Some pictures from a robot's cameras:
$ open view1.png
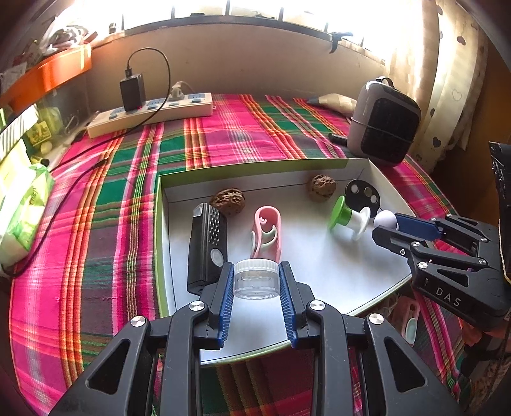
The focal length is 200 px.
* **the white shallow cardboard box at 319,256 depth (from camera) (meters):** 0.16
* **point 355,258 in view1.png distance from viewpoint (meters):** 0.16
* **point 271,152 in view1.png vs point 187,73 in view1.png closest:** point 271,152 in view1.png
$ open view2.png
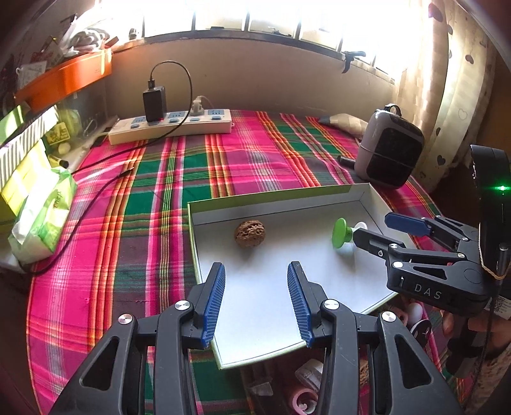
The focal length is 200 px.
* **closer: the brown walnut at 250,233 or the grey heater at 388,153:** brown walnut
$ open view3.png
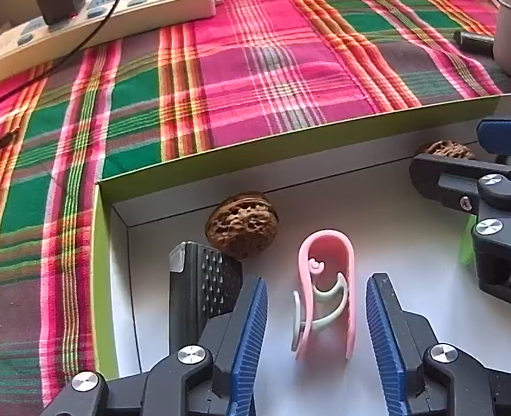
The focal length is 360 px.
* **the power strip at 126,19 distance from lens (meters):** 0.28
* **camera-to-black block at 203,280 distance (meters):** 0.12
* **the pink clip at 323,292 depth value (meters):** 0.13
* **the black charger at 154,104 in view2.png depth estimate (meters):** 0.29
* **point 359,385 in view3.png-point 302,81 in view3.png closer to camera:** point 359,385 in view3.png
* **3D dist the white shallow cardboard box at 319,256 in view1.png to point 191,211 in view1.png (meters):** 0.12
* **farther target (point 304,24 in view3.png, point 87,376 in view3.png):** point 304,24 in view3.png
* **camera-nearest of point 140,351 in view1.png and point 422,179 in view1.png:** point 140,351 in view1.png
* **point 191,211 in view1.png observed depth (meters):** 0.17
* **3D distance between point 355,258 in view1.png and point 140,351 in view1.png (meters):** 0.17
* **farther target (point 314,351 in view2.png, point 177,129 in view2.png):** point 177,129 in view2.png
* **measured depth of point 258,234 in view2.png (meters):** 0.18
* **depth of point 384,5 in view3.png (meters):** 0.29
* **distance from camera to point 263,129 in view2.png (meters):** 0.38
